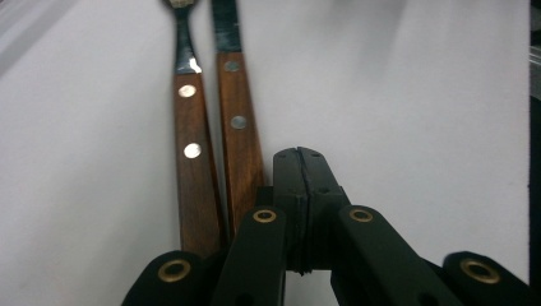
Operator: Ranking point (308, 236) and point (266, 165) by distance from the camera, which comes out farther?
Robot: Of point (308, 236) and point (266, 165), the one sitting further away is point (266, 165).
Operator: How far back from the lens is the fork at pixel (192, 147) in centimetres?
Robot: The distance from the camera to the fork at pixel (192, 147) is 9 centimetres.
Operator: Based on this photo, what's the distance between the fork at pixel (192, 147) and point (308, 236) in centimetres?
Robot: The distance of the fork at pixel (192, 147) from point (308, 236) is about 5 centimetres.
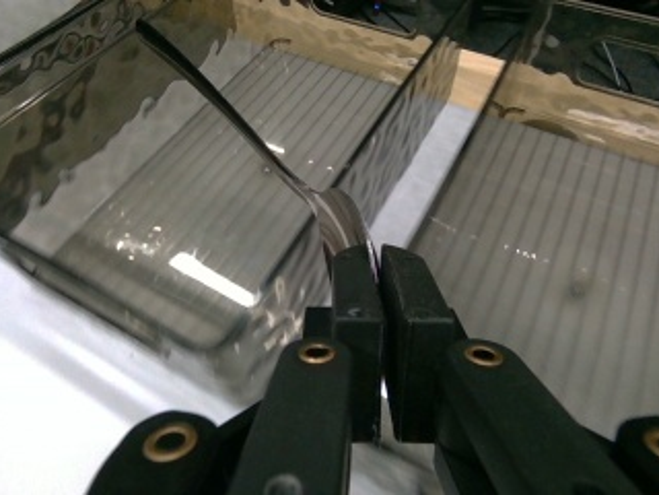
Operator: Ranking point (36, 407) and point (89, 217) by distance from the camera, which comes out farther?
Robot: Of point (36, 407) and point (89, 217), the one sitting further away is point (89, 217).
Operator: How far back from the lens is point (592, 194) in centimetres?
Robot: The distance from the camera to point (592, 194) is 26 centimetres.
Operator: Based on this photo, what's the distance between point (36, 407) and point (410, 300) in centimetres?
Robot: The distance of point (36, 407) from point (410, 300) is about 20 centimetres.
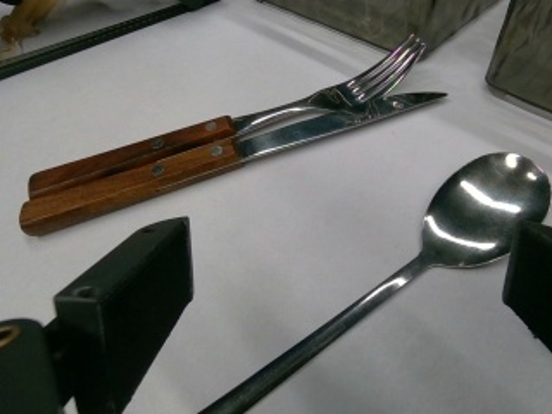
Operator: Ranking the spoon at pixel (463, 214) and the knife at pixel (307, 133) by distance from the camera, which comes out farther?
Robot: Of the spoon at pixel (463, 214) and the knife at pixel (307, 133), the one sitting further away is the knife.
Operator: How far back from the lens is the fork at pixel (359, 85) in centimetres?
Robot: The distance from the camera to the fork at pixel (359, 85) is 19 centimetres.
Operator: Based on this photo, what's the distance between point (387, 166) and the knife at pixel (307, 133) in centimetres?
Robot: The distance of point (387, 166) from the knife at pixel (307, 133) is about 4 centimetres.
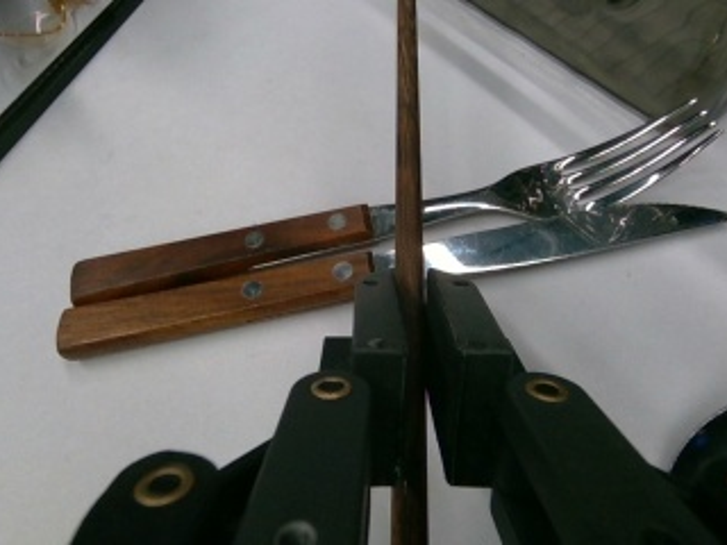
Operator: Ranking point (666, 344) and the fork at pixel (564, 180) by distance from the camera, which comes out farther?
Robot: Of point (666, 344) and the fork at pixel (564, 180), the one sitting further away is the fork at pixel (564, 180).
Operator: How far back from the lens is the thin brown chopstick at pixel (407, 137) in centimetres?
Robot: The distance from the camera to the thin brown chopstick at pixel (407, 137) is 11 centimetres.
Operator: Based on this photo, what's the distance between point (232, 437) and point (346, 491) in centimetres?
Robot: The distance of point (232, 437) from point (346, 491) is about 9 centimetres.
